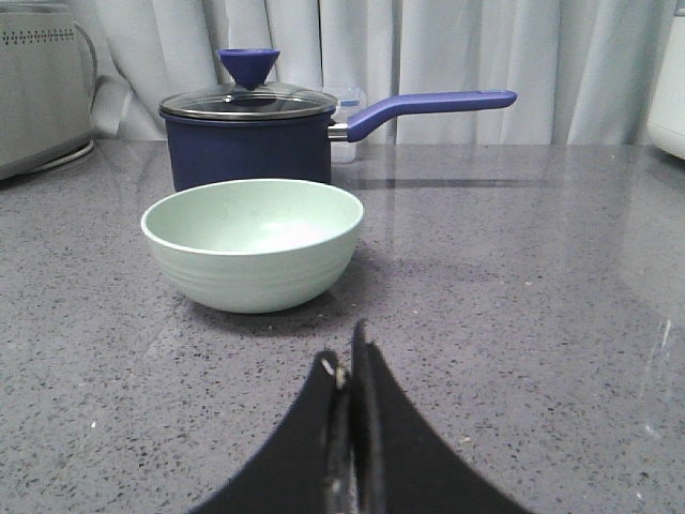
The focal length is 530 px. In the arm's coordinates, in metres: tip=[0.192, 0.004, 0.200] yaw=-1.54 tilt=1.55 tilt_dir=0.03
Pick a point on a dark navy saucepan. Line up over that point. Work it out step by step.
Dark navy saucepan: at (247, 140)
Where the gripper would land: below the picture
Offset right in the picture ≈ -0.082 m
Offset up in the picture ≈ 0.353 m
Picture right, in the arm's axes = (cos(yaw), sin(yaw)) = (cos(-1.54), sin(-1.54)) = (0.031, -1.000)
Picture up, in the arm's axes = (-sin(yaw), cos(yaw)) = (1.000, 0.031)
Move = offset right · picture right + offset up · picture up = -0.082 · (0.031, -1.000) + 0.353 · (1.000, 0.031) = (0.350, 0.093) m
New position = tip + move = (0.192, 0.004) + (0.350, 0.093) = (0.542, 0.097) m
Distance to move = √(0.350² + 0.093²) = 0.362 m
Lined up to begin with (within 0.02 m)? 0.362 ≥ 0.02, so no
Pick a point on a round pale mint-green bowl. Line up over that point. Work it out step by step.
Round pale mint-green bowl: at (252, 242)
Where the gripper would land: below the picture
Offset right in the picture ≈ -0.072 m
Offset up in the picture ≈ 0.263 m
Picture right, in the arm's axes = (cos(yaw), sin(yaw)) = (cos(-1.54), sin(-1.54)) = (0.031, -1.000)
Picture up, in the arm's axes = (-sin(yaw), cos(yaw)) = (1.000, 0.031)
Move = offset right · picture right + offset up · picture up = -0.072 · (0.031, -1.000) + 0.263 · (1.000, 0.031) = (0.261, 0.080) m
New position = tip + move = (0.192, 0.004) + (0.261, 0.080) = (0.453, 0.084) m
Distance to move = √(0.261² + 0.080²) = 0.273 m
Lined up to begin with (within 0.02 m)? 0.273 ≥ 0.02, so no
